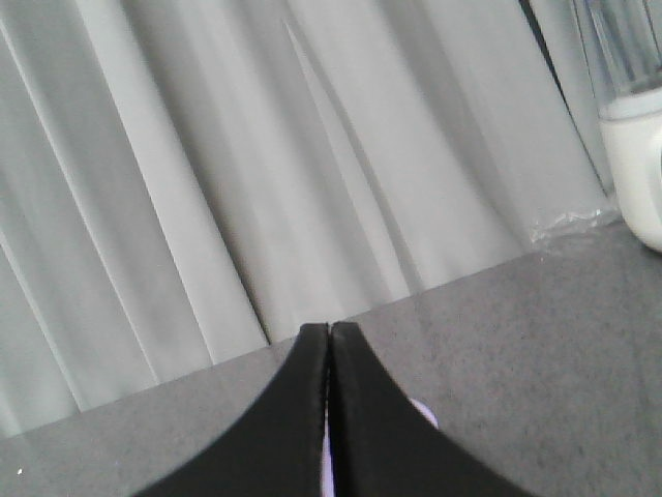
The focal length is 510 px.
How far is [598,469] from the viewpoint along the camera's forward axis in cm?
34.4

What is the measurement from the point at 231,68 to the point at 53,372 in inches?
21.85

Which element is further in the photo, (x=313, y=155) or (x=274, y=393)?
(x=313, y=155)

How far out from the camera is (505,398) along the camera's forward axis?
45.6 cm

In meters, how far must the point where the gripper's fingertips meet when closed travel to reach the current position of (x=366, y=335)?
0.597

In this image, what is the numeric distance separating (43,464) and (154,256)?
0.313 metres

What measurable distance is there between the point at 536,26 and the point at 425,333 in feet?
1.474

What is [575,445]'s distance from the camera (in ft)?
1.224

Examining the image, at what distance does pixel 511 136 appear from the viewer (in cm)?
77.3

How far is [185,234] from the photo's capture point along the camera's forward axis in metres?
0.775

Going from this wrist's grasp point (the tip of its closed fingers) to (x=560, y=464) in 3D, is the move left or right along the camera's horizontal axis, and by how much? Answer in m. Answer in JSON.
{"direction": "right", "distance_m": 0.160}

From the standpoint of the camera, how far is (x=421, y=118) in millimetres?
744

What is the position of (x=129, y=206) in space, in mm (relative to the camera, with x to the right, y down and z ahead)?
(-304, -40, 785)

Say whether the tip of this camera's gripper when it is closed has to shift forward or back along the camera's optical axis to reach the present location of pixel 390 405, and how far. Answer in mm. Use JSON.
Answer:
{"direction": "back", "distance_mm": 38}

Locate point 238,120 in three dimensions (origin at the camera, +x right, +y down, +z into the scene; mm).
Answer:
(-137, -168, 771)

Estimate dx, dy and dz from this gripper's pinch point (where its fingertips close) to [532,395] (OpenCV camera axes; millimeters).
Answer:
(174, 110, 327)

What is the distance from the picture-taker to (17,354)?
0.823m

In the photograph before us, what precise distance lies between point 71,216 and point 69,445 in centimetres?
33.0

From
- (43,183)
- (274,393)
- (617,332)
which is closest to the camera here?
(274,393)

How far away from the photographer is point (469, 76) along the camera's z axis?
0.763m

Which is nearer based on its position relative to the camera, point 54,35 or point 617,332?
point 617,332

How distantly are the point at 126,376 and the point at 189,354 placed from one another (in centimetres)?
11.1

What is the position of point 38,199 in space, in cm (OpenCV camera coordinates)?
(-43.8, -5.0, 78.1)

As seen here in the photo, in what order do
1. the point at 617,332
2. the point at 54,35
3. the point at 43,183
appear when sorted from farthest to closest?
the point at 43,183, the point at 54,35, the point at 617,332

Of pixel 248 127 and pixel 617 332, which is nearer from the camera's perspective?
pixel 617 332

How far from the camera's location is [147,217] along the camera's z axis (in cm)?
79.1

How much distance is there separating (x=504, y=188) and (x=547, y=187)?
63mm
